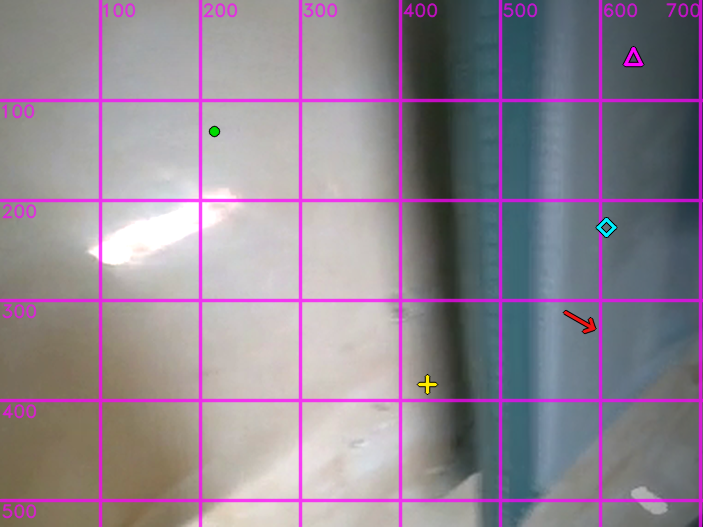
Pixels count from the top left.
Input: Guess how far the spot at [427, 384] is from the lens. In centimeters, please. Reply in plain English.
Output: The estimated depth of the spot at [427, 384] from the camera is 12.3 centimeters.
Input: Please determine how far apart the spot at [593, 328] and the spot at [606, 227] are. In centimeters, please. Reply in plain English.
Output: Between the spot at [593, 328] and the spot at [606, 227], the distance is 1.8 centimeters.
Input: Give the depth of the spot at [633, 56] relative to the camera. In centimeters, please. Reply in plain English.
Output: The distance from the camera to the spot at [633, 56] is 10.9 centimeters.
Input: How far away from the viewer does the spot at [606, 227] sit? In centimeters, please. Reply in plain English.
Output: In camera coordinates, the spot at [606, 227] has a depth of 12.0 centimeters.
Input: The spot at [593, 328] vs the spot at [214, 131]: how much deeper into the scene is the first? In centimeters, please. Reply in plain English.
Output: The extra depth of the spot at [593, 328] over the spot at [214, 131] is 4.7 centimeters.
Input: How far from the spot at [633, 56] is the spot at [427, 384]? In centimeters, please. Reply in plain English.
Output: The distance of the spot at [427, 384] from the spot at [633, 56] is about 5.8 centimeters.
